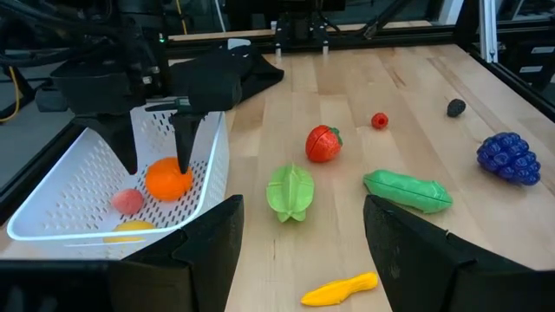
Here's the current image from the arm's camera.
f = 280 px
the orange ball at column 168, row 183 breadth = 50 mm
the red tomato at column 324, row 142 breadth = 44 mm
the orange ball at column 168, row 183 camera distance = 311 mm
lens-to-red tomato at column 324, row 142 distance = 343 mm
